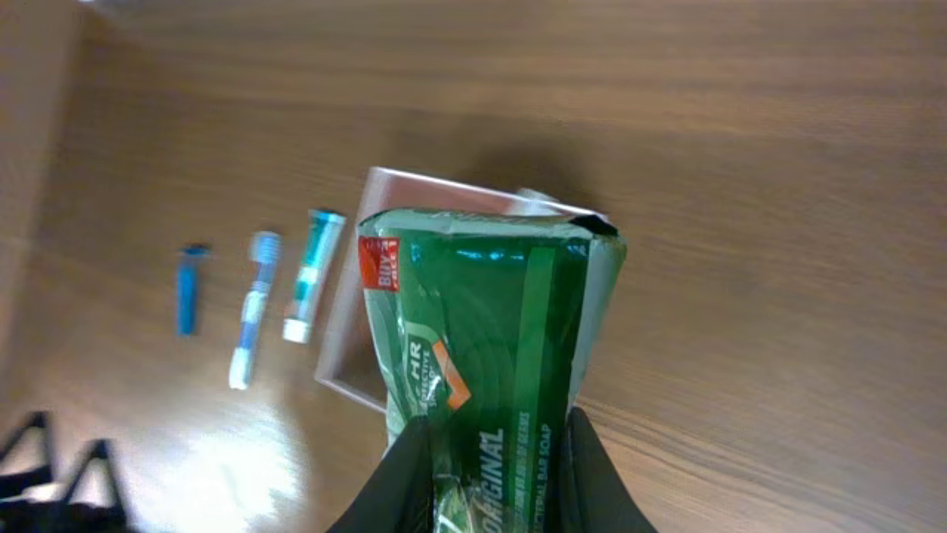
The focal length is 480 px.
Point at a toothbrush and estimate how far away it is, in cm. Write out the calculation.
Pixel: (264, 246)
Edges: (241, 388), (268, 231)
Span in the image = sqrt((268 - 241)**2 + (388 - 231)**2) = 159 px
Real span ~ 19.1 cm
Distance = focal length * real span / span in the image = 480 * 19.1 / 159 = 57.7 cm
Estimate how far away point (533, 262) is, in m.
0.075
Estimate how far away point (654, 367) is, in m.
0.392
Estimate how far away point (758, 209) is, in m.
0.373
